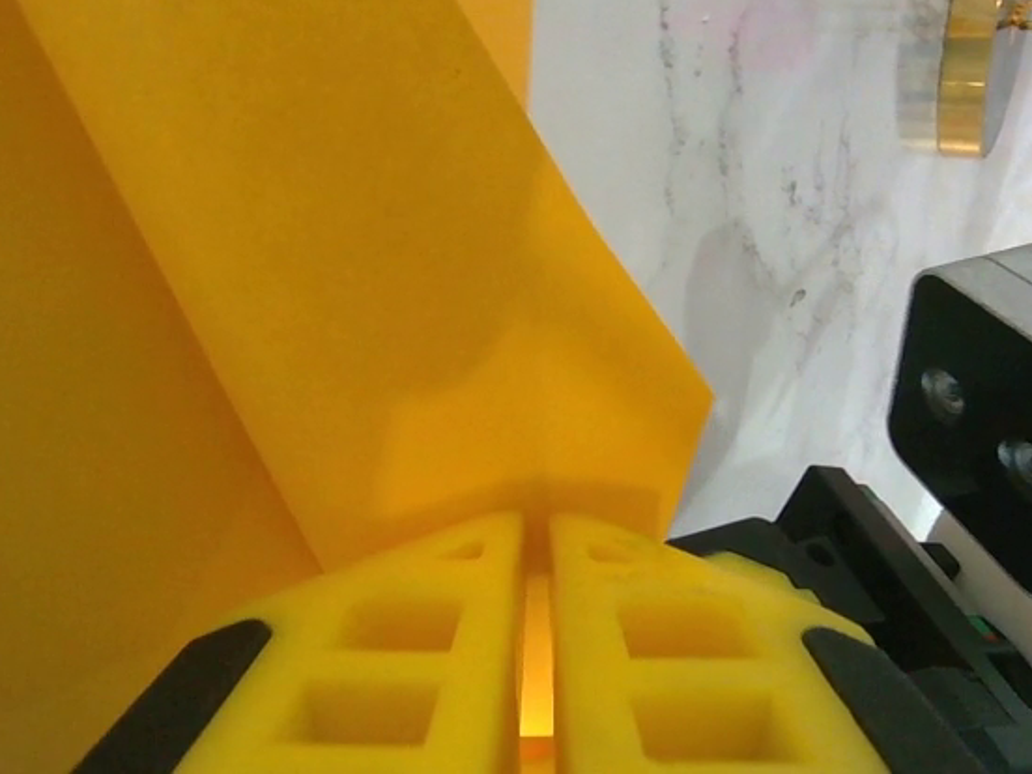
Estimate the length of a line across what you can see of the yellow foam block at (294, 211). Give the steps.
Real size: about 3.9 cm
Opposite edges: (169, 280), (512, 93)
Size in the image = sqrt((512 - 169)^2 + (280 - 93)^2) = 391 px
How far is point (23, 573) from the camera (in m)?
0.07
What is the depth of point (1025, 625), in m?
0.13
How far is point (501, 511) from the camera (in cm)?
9.2
